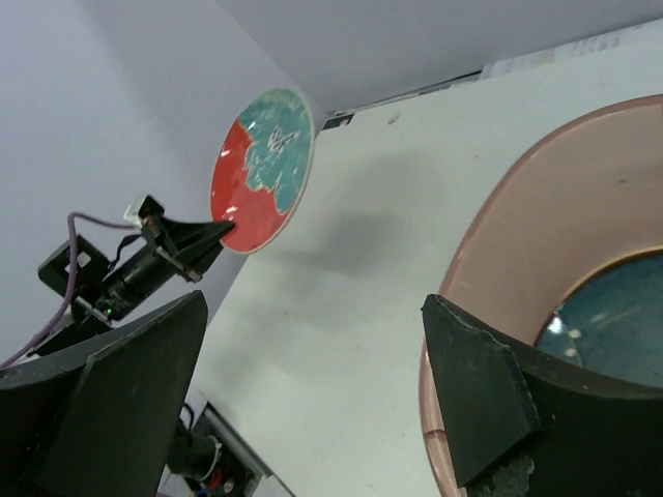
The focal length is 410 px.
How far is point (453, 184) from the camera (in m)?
0.60
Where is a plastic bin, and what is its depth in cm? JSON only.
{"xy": [497, 259], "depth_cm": 33.9}
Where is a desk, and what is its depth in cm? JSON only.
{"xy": [353, 342], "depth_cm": 58.2}
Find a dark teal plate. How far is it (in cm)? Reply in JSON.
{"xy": [611, 322], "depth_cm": 33.1}
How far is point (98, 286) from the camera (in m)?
0.51
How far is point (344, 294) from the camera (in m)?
0.65
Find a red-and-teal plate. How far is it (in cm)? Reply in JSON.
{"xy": [260, 171], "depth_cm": 52.0}
